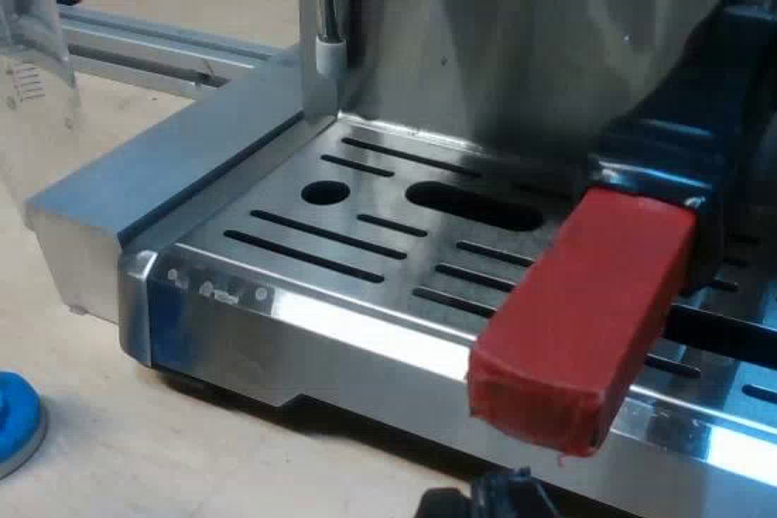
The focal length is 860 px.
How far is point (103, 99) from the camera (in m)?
0.530
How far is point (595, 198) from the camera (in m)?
0.150
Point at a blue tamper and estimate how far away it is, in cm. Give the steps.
Location: (14, 424)
Endpoints: (23, 378), (23, 463)
Apparent size = 463 − 378 = 85 px
True size ≈ 3.1 cm
Distance = focal length × true size / apparent size = 860 × 3.1 / 85 = 31.4 cm
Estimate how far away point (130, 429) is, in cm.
32.0
